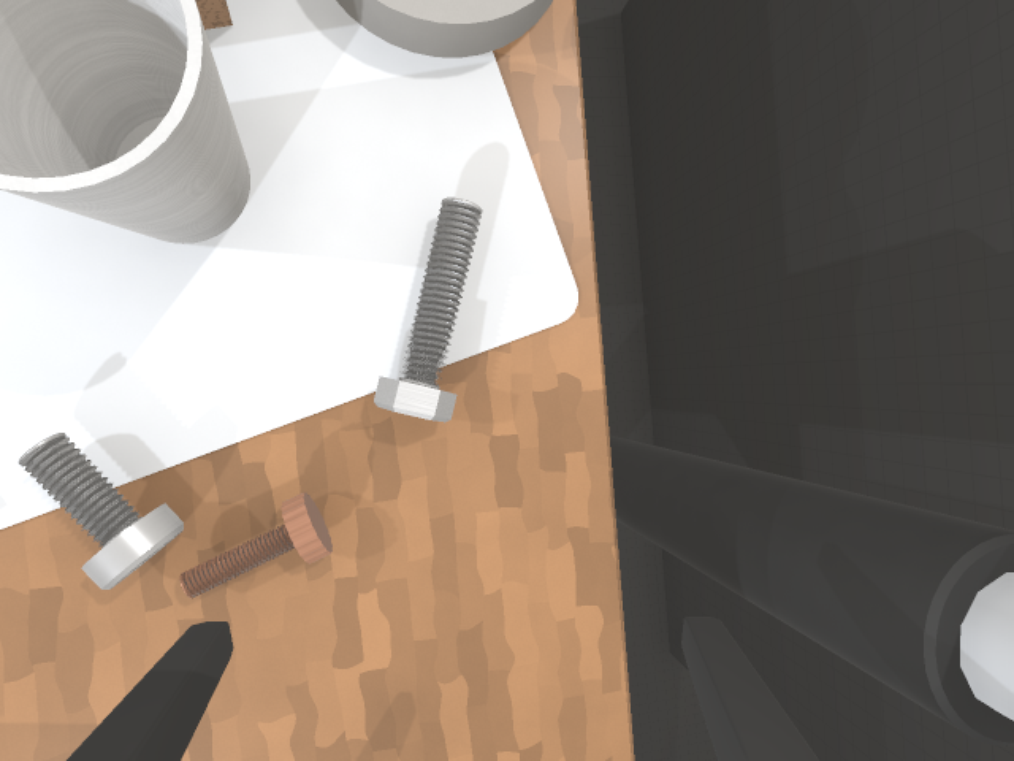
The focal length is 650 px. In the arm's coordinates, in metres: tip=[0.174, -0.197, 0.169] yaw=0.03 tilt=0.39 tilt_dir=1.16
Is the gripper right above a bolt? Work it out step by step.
Bolt: at (297, 533)
Where the gripper would land: (423, 504)
Gap right in the image ≈ -0.044 m
Gap up in the image ≈ -0.004 m
Image right, in the arm's axes = (cos(yaw), sin(yaw)) = (cos(0.03), sin(0.03)) = (1.000, 0.030)
Image up, in the arm's axes = (-sin(yaw), cos(yaw)) = (-0.030, 1.000)
Move = gap right × image right + gap up × image up = -0.044 × (1.000, 0.030) + (-0.004) × (-0.030, 1.000) = (-0.044, -0.005) m
Goal = tip + move = (0.174, -0.197) + (-0.044, -0.005) = (0.130, -0.202) m
Distance to move = √((-0.044)² + (-0.005)²) = 0.044 m
Lined up (within 0.02 m)? 0.044 ≥ 0.02, so no
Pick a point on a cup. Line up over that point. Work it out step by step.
Cup: at (106, 103)
Where the gripper would land: (423, 504)
Gap right in the image ≈ -0.102 m
Gap up in the image ≈ 0.138 m
Image right, in the arm's axes = (cos(yaw), sin(yaw)) = (cos(0.03), sin(0.03)) = (1.000, 0.030)
Image up, in the arm's axes = (-sin(yaw), cos(yaw)) = (-0.030, 1.000)
Move = gap right × image right + gap up × image up = -0.102 × (1.000, 0.030) + 0.138 × (-0.030, 1.000) = (-0.106, 0.135) m
Goal = tip + move = (0.174, -0.197) + (-0.106, 0.135) = (0.068, -0.062) m
Distance to move = √((-0.106)² + 0.135²) = 0.172 m
Lined up already (within 0.02 m)? 0.172 ≥ 0.02, so no
